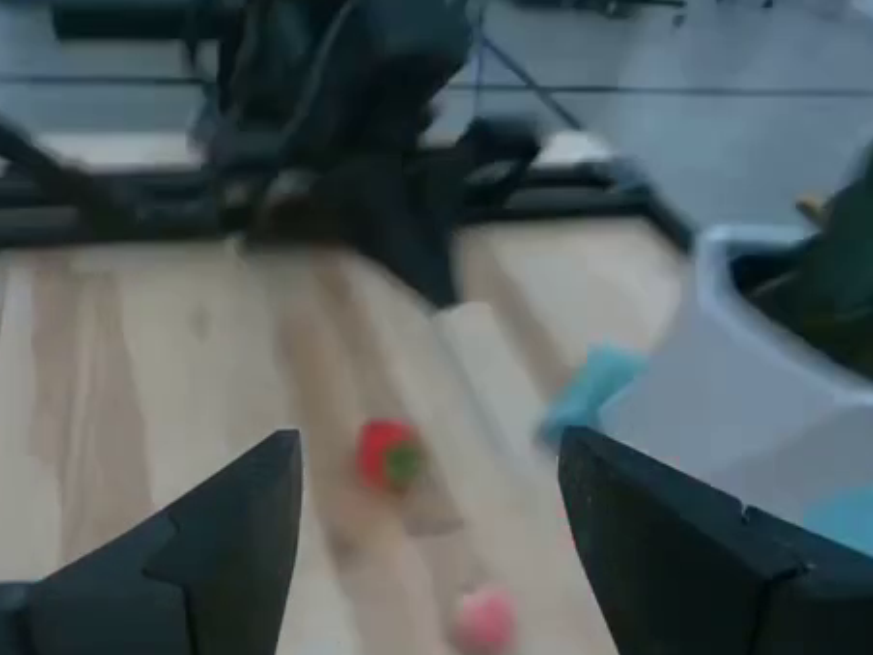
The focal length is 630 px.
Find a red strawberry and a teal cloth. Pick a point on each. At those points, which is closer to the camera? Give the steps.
Red strawberry: pixel (391, 447), depth ≈ 34.8 cm
Teal cloth: pixel (609, 371), depth ≈ 44.4 cm
Depths: 34.8 < 44.4
Closer: red strawberry
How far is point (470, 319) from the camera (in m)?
0.49
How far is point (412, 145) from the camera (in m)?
0.32
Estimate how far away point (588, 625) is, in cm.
32.9
